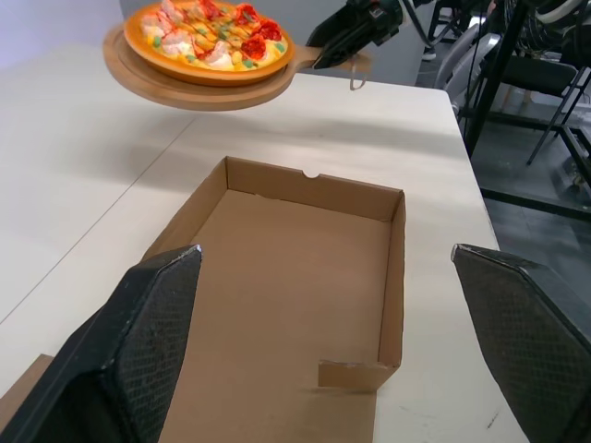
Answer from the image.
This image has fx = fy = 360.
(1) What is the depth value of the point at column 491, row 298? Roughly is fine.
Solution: 3 in.
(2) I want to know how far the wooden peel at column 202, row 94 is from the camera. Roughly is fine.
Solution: It's 13 in away.
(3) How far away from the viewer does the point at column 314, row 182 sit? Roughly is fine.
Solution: I'd say 14 in.
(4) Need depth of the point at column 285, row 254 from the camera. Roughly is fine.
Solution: The depth is 13 in.
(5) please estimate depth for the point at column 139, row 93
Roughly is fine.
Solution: Estimated at 12 in.
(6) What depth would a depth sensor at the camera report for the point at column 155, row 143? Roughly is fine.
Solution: Approximately 19 in.
